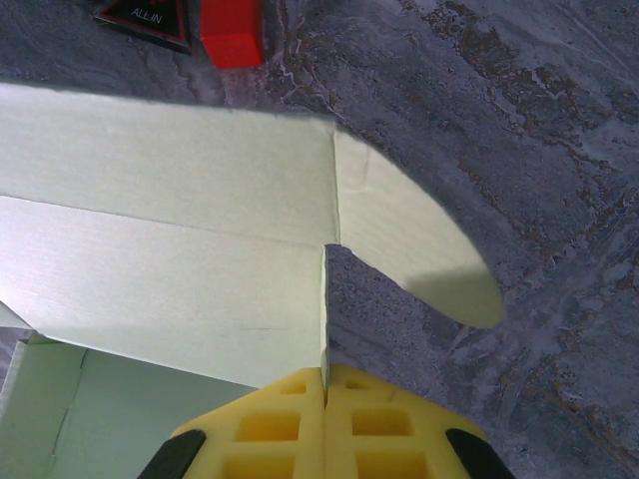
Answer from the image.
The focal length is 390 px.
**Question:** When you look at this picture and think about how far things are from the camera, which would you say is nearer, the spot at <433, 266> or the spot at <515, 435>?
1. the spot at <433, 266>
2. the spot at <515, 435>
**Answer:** 1

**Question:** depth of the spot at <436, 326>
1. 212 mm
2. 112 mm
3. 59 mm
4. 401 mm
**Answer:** 1

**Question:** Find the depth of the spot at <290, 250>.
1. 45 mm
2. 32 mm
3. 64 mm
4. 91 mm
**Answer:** 4

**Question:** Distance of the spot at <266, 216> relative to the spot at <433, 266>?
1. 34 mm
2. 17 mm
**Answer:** 1

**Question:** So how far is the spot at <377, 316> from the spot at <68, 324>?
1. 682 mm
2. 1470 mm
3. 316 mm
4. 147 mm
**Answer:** 4

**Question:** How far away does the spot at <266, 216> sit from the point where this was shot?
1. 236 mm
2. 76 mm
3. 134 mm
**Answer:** 2

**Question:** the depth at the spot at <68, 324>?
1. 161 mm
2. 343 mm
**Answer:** 1

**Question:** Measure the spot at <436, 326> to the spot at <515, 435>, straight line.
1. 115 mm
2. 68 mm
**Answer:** 2

